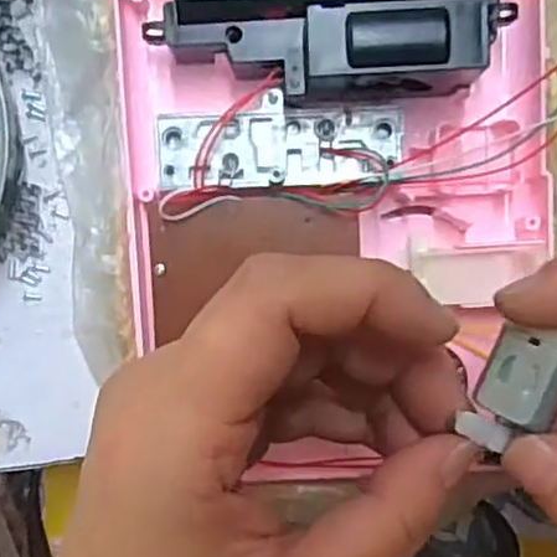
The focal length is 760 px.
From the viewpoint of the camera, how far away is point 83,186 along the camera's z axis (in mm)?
246

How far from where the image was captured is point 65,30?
0.796 ft

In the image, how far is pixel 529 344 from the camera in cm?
17.1

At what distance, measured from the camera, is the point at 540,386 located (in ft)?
0.553

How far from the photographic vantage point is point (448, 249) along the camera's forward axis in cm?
25.1

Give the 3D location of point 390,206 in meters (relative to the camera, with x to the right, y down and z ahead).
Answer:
(0.037, -0.023, 0.255)

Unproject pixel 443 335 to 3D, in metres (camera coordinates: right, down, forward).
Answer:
(0.035, 0.013, 0.161)

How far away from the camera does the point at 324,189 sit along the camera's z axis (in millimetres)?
242

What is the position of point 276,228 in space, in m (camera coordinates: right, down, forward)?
(-0.001, -0.015, 0.246)

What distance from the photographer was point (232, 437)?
5.94 inches

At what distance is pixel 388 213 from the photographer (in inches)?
10.07

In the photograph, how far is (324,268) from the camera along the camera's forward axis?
0.502 ft
